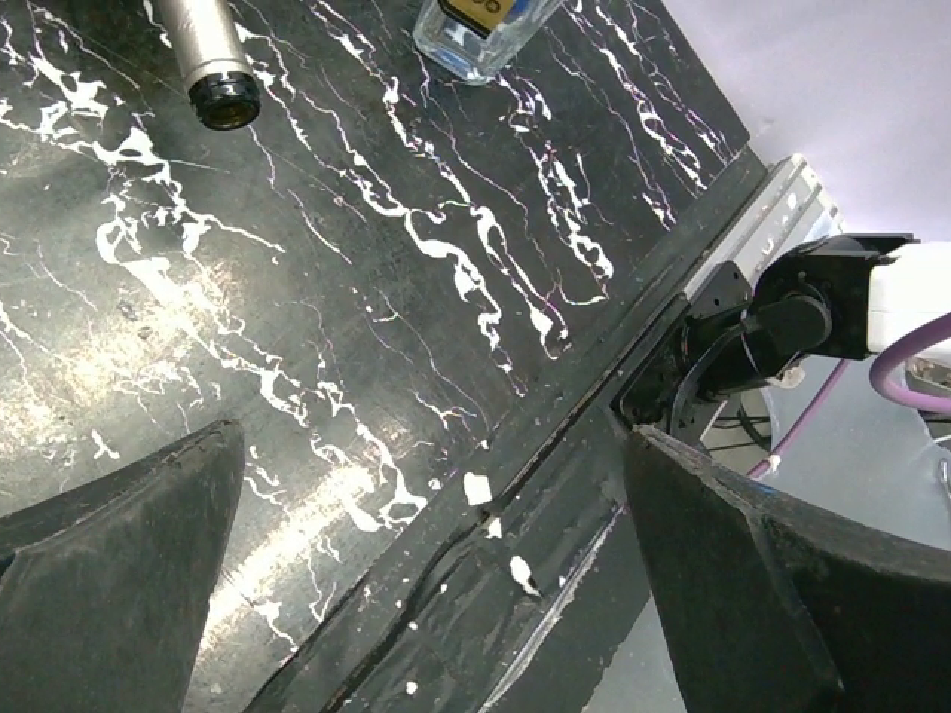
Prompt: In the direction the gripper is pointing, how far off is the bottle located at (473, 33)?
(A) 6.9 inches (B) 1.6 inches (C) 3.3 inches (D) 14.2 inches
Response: D

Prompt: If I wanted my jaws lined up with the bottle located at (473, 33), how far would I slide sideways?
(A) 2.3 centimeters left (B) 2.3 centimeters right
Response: B

